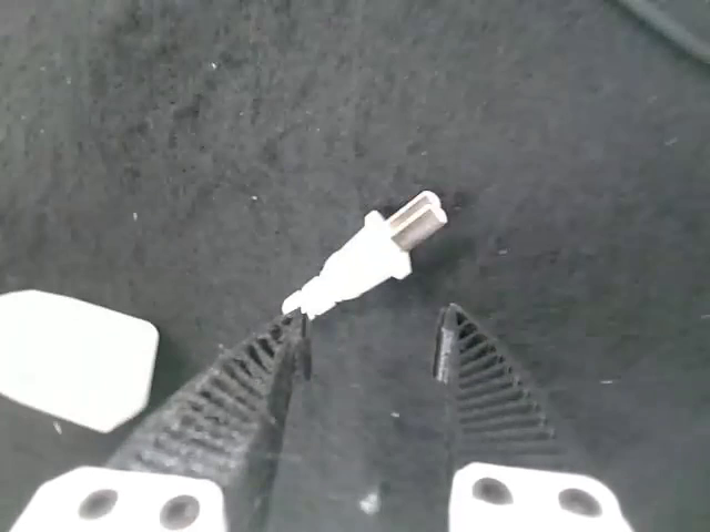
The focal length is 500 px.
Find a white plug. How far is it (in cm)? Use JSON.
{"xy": [373, 257], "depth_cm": 13.6}
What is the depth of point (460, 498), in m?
0.074
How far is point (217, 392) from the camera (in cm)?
9.7
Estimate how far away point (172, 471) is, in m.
0.081
